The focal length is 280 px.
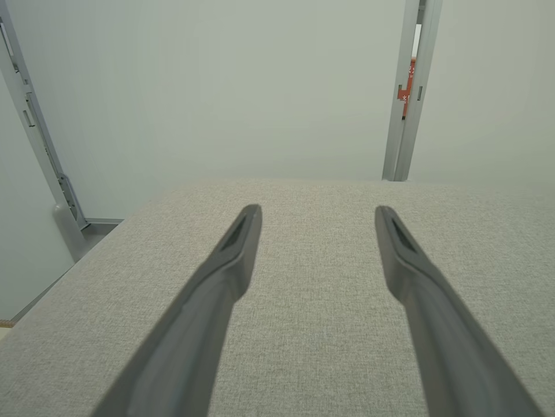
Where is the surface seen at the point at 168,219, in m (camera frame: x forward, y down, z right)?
(0.420, 0.015, -0.154)

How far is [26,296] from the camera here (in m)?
0.67

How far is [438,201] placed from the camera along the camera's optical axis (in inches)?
16.06

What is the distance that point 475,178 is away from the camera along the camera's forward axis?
0.76 m

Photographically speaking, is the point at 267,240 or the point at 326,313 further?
the point at 267,240

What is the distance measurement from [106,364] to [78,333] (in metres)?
0.05

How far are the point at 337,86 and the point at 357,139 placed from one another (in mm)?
153

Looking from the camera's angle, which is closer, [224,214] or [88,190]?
[224,214]

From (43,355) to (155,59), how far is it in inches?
27.71

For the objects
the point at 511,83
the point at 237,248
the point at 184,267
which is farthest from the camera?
the point at 511,83

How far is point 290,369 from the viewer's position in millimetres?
216

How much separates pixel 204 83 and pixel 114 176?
1.404 feet

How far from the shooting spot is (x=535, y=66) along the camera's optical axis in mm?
600

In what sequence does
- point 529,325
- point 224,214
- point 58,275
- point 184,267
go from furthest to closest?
point 58,275 → point 224,214 → point 184,267 → point 529,325

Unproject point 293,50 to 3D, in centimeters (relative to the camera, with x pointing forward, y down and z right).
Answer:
(67.3, -38.6, 4.0)

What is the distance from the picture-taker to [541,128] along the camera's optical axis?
665 mm

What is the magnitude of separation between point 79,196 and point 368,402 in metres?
1.07

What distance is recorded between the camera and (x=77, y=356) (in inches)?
9.51

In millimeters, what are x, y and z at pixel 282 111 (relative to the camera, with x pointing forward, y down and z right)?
(749, -260, 15)

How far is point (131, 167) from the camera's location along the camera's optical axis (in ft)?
2.94

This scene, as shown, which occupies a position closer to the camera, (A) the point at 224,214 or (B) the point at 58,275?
(A) the point at 224,214

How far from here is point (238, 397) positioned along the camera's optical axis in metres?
0.20

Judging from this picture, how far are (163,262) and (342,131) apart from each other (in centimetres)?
58.5
